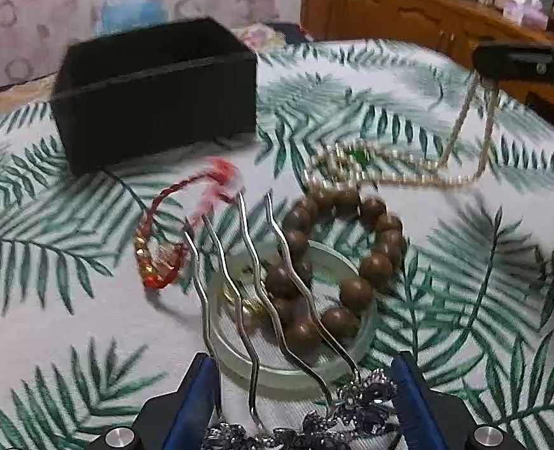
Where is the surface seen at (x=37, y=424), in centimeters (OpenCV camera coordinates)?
(-9.5, 7.4, 11.7)

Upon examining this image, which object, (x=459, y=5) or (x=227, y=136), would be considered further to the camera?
(x=459, y=5)

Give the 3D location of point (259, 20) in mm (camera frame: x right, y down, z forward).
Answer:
(-117, -1165, 2010)

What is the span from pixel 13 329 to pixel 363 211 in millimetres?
181

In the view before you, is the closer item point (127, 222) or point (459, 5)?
point (127, 222)

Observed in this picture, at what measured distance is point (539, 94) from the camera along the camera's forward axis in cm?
99.5

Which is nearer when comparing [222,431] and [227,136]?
[222,431]

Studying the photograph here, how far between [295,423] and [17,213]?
7.92 inches

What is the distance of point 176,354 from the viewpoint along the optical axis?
14.4 centimetres

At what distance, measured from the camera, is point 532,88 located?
3.329 ft

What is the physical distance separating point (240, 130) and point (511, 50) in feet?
0.570

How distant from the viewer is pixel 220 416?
4.95 inches

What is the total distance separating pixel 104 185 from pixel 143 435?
17.9 cm

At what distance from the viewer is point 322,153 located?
24.7 centimetres

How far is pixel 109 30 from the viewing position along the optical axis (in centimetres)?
170.6

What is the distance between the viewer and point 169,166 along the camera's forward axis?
0.234 meters

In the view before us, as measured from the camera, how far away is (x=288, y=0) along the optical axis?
2045 mm

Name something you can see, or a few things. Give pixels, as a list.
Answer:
- pale jade bangle (279, 380)
